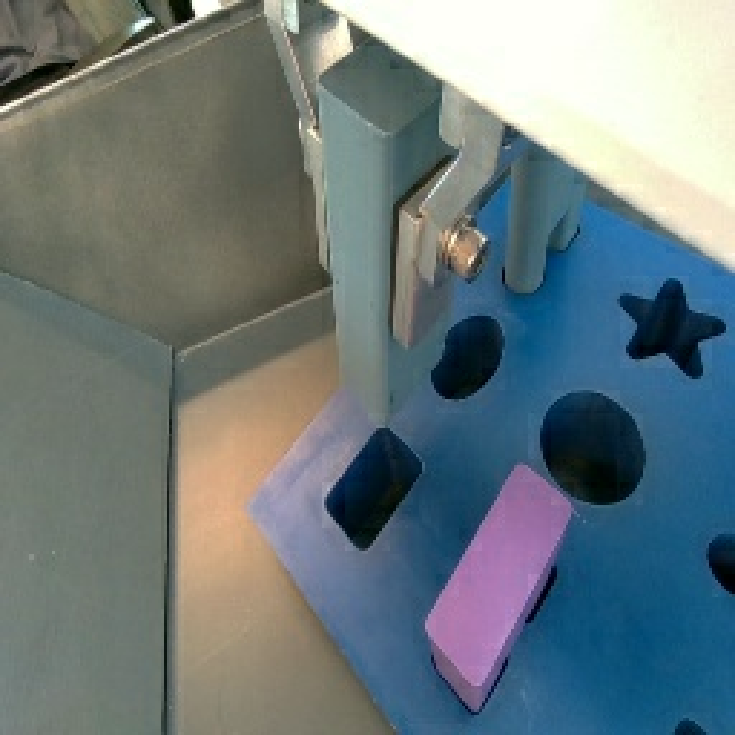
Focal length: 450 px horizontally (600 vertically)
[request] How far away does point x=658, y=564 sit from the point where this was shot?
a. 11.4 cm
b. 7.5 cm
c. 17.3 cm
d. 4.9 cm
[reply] c
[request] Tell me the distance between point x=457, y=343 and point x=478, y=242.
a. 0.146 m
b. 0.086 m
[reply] a
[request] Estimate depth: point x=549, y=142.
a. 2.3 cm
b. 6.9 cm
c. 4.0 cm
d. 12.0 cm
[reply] b
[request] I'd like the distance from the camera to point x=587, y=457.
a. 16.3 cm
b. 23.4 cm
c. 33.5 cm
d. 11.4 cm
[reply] b
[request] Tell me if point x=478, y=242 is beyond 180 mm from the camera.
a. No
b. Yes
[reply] a
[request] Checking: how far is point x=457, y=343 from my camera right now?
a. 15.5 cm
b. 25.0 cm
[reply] b
